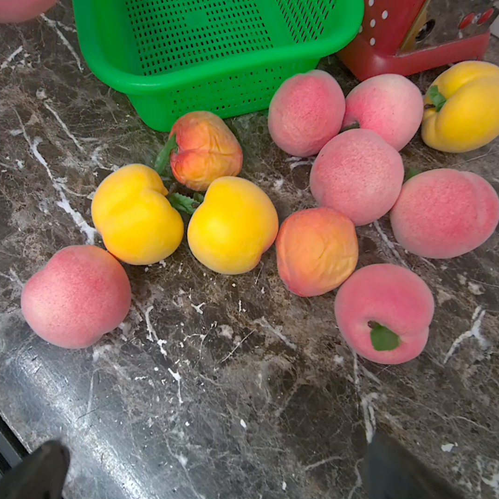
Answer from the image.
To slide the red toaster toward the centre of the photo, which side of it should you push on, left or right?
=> right
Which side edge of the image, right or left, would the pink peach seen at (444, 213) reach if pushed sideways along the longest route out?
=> left
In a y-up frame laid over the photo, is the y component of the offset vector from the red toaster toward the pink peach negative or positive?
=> negative
